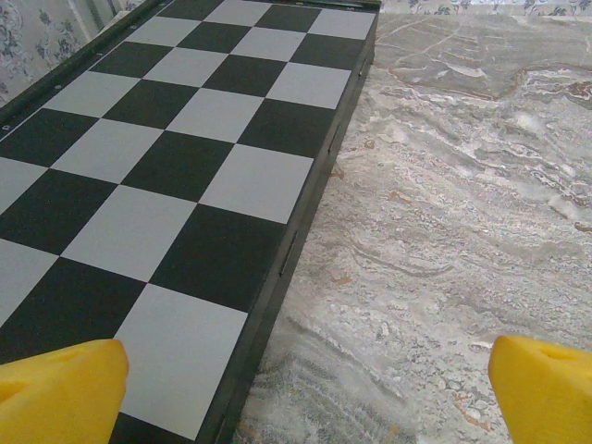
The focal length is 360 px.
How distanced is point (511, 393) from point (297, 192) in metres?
0.103

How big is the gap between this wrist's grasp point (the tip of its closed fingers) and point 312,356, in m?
0.065

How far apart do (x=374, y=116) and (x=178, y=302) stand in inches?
7.41

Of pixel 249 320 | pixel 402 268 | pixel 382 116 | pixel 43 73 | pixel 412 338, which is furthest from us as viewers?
pixel 43 73

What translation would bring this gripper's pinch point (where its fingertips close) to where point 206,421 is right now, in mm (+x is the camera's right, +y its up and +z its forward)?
(-28, -23, 11)

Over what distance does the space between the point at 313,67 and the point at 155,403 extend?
0.631ft

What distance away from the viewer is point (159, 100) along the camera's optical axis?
0.203m

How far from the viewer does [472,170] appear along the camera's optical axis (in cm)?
21.8

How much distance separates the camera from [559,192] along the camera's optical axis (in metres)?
0.205

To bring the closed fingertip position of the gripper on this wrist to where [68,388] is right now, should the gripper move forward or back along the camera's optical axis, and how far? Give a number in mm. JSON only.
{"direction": "back", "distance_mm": 20}

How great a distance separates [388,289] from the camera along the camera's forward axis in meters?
0.172

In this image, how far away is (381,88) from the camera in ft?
0.900

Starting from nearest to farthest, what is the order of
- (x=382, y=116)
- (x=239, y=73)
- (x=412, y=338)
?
(x=412, y=338), (x=239, y=73), (x=382, y=116)

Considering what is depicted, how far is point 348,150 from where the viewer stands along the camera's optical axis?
0.233 meters

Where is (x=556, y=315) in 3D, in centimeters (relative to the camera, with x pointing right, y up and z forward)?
(11.5, -4.2, 16.1)

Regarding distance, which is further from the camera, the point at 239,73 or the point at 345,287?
the point at 239,73

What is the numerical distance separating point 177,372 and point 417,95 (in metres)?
0.243

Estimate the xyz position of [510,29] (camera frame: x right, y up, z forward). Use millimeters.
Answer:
(190, 175, 325)

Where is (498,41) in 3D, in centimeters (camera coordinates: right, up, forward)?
(17.2, 15.8, 31.3)

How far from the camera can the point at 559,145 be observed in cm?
22.9

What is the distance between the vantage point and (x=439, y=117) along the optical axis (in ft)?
0.822

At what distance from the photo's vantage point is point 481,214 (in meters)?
0.198

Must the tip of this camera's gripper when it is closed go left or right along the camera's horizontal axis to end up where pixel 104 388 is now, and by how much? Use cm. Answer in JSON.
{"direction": "left", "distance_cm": 4.7}

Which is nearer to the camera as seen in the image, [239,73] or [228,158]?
[228,158]

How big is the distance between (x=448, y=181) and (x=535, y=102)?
112mm

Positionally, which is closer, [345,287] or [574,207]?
[345,287]

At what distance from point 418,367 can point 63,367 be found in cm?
12.8
